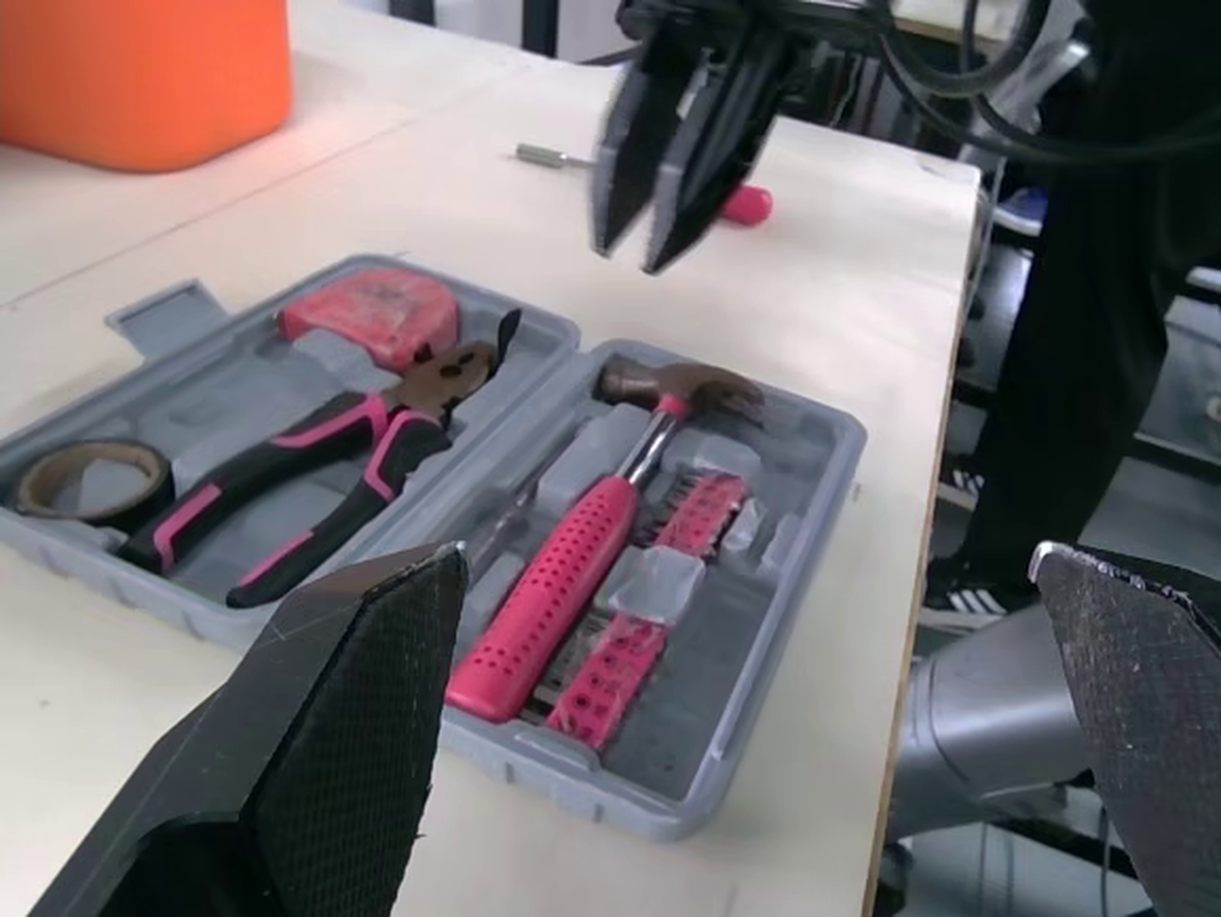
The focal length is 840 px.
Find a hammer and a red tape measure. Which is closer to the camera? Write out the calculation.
Hammer: at (581, 573), depth ≈ 25.4 cm
Red tape measure: at (370, 315), depth ≈ 33.9 cm
Comparison: 25.4 < 33.9
Closer: hammer
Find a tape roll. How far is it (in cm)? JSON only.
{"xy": [85, 476], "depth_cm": 26.4}
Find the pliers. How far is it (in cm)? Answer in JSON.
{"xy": [320, 453], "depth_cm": 28.3}
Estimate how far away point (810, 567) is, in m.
0.28
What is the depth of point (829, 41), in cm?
22.9
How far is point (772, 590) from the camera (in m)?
0.27
